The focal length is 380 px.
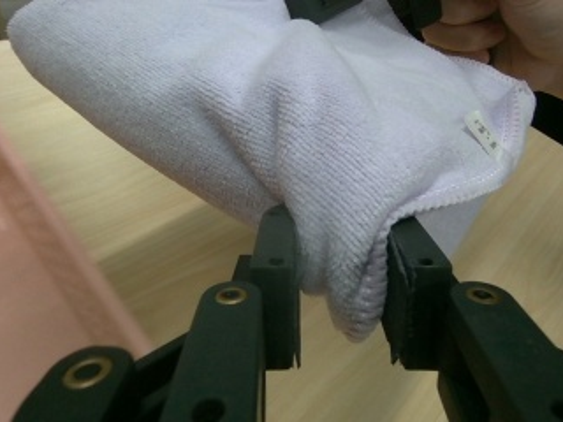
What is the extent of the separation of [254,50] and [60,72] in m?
0.069

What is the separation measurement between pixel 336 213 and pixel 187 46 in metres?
0.080

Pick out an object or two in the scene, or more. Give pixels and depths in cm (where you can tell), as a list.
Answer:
- small white label [482, 132]
- towel [340, 264]: 9.0 cm

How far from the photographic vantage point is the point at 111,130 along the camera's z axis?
0.402 ft

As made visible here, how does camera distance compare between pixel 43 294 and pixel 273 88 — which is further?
pixel 43 294

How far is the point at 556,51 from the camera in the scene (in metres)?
0.205

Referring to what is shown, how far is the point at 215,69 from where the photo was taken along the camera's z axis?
0.101m

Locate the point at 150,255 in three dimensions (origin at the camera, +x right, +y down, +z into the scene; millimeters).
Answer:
(-92, 31, 272)

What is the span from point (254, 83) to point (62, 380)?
0.074 meters

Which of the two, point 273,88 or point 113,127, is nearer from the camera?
point 273,88

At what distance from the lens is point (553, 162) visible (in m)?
0.482

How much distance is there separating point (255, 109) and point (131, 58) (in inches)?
2.25

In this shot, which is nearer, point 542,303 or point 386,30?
point 386,30

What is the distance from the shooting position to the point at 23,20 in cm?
12.1

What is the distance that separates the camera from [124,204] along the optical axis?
0.296 meters

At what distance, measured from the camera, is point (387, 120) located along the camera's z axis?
9.6 cm

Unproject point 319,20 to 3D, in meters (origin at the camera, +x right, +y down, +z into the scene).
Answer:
(0.020, -0.100, 0.199)

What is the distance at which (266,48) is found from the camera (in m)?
0.112
